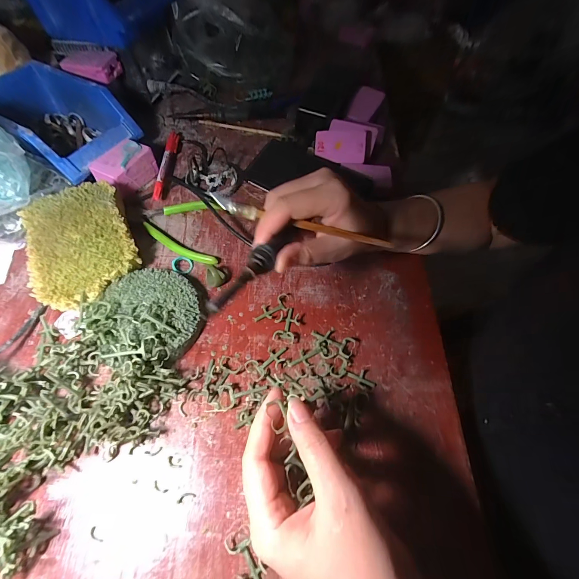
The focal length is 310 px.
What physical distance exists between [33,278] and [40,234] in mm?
48

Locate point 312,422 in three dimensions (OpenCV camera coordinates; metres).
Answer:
(0.015, 0.084, 0.196)

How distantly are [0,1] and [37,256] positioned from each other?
1.547 feet

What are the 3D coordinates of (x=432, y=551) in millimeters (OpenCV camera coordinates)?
(103, 187, 222)

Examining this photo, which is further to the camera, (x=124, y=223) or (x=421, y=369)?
(x=124, y=223)

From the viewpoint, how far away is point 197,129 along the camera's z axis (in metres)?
0.504

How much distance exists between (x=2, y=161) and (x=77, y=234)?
0.339 ft

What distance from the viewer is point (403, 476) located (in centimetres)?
25.2

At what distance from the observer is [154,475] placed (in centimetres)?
24.7

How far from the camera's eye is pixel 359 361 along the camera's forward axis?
30.0cm

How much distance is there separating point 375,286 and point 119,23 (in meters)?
0.463

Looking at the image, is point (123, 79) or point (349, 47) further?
point (349, 47)

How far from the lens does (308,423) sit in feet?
0.640

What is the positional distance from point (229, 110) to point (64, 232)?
1.076 feet

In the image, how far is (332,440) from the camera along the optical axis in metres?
0.213

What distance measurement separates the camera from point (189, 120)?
50.0cm

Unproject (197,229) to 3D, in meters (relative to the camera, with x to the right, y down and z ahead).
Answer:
(-0.114, -0.074, 0.385)

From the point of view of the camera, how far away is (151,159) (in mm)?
413

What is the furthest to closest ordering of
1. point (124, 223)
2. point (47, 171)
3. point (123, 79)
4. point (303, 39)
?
point (303, 39), point (123, 79), point (47, 171), point (124, 223)

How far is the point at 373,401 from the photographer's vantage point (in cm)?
27.9

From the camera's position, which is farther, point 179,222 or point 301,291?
point 179,222

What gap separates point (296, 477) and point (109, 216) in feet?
1.008

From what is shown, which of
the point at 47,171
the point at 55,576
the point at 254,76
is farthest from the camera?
the point at 254,76
